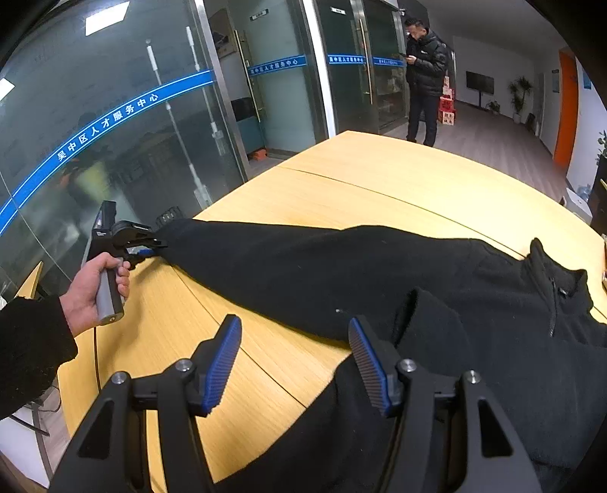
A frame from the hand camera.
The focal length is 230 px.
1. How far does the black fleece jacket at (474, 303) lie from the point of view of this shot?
23 centimeters
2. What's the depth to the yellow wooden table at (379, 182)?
49 centimeters
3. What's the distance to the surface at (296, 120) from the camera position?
225 centimeters
